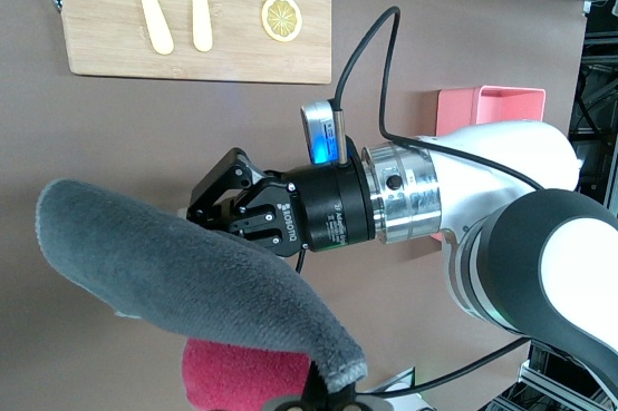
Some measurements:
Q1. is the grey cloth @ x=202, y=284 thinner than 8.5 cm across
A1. Yes.

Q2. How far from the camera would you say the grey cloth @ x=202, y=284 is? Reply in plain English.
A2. The estimated depth of the grey cloth @ x=202, y=284 from the camera is 15.6 cm.

